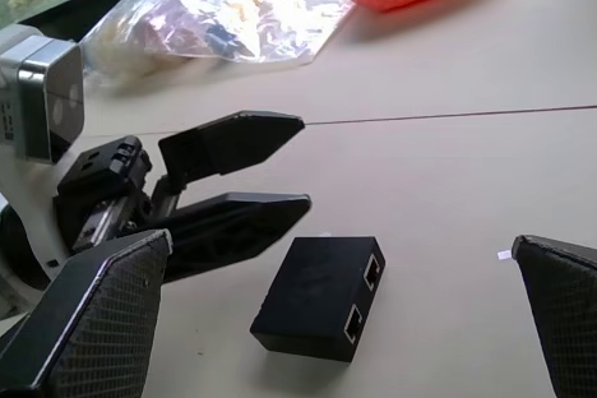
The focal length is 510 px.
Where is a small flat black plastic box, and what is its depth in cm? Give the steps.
Pixel: (319, 295)
Endpoints: (297, 355), (338, 238)
Apparent size = sqrt((338 - 297)^2 + (355 - 238)^2) = 124 px
True size: about 5.7 cm
Distance from the camera = focal length * true size / apparent size = 510 * 5.7 / 124 = 23.4 cm
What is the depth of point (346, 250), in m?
0.232
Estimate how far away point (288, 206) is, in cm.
18.8
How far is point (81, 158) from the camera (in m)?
0.221
